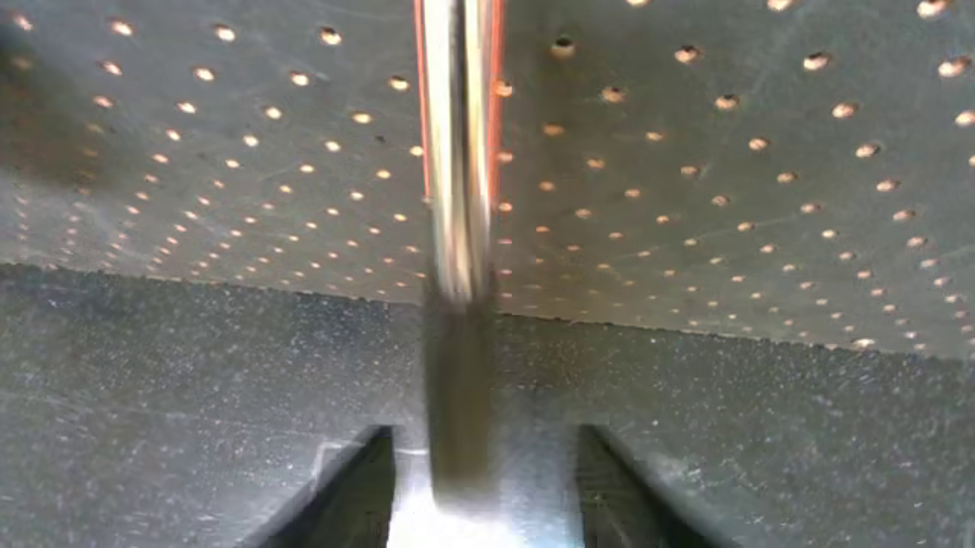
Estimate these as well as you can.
- What left/right and up/down correction puts the pegboard near (736, 159) dead ahead of the jaws?
- 6.5 cm right / 4.0 cm up
- How much more must the gripper move forward for its fingers to be level with the pegboard near (736, 159)?
- 5.8 cm
